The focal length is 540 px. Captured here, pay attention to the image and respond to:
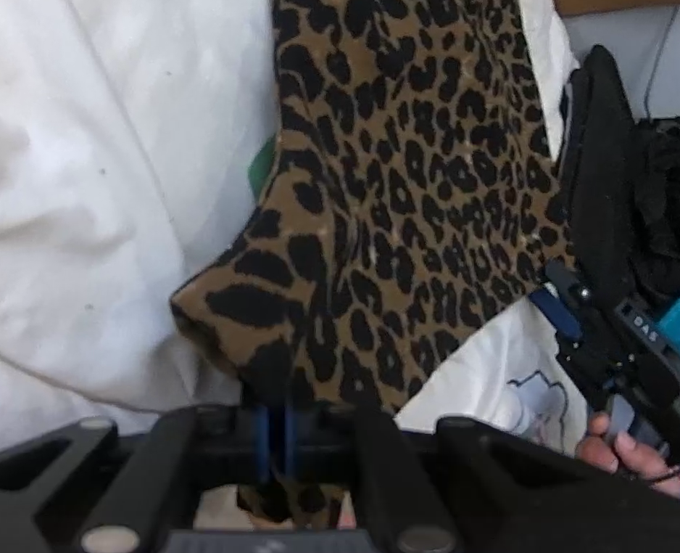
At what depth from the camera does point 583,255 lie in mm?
458

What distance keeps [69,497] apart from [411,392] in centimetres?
21.5

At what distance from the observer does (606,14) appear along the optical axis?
0.509 m

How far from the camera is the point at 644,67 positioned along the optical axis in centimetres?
53.6

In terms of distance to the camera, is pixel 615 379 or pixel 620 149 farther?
pixel 620 149

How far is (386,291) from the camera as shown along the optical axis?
0.263 meters

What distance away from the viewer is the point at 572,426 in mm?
511

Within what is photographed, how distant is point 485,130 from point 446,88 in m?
0.049

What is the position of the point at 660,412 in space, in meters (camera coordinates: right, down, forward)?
(0.258, 0.109, 0.365)

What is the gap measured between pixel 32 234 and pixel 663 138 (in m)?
0.703

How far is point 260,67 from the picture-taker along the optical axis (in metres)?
0.216

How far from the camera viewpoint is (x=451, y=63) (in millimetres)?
290

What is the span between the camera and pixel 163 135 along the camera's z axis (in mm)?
183

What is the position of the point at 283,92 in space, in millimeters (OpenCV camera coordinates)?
(-21, -72, 203)

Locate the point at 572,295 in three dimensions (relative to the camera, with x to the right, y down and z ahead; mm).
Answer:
(181, 16, 393)

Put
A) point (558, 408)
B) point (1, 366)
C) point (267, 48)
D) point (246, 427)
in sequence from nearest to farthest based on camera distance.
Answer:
1. point (246, 427)
2. point (1, 366)
3. point (267, 48)
4. point (558, 408)

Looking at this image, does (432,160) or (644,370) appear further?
(644,370)

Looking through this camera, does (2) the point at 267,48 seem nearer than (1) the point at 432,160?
Yes

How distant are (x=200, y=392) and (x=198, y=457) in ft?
0.335

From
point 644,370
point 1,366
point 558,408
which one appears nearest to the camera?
point 1,366

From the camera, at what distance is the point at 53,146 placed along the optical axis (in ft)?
0.479

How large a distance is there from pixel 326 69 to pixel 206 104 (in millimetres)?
56

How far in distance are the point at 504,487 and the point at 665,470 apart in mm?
399
